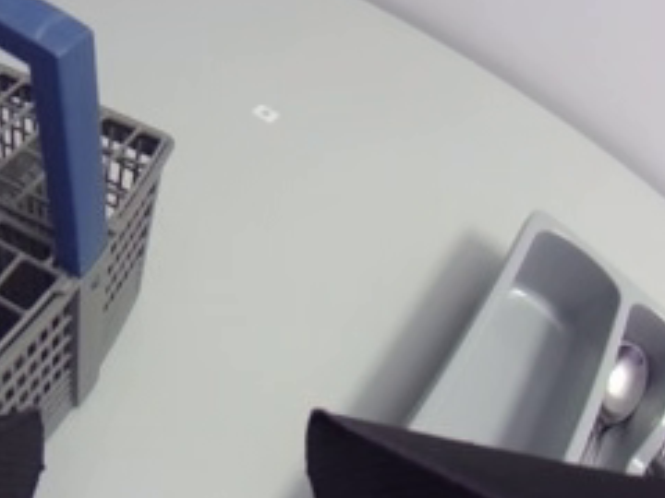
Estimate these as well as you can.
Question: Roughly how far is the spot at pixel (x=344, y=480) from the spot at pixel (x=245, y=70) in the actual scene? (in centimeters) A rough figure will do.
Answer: 46 centimeters.

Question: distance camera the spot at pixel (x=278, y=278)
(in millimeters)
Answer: 383 millimeters.

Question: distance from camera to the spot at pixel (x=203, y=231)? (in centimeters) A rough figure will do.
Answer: 39 centimeters.

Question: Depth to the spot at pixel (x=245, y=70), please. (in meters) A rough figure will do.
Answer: 0.51 meters.

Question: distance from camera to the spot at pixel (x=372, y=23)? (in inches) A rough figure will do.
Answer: 25 inches.

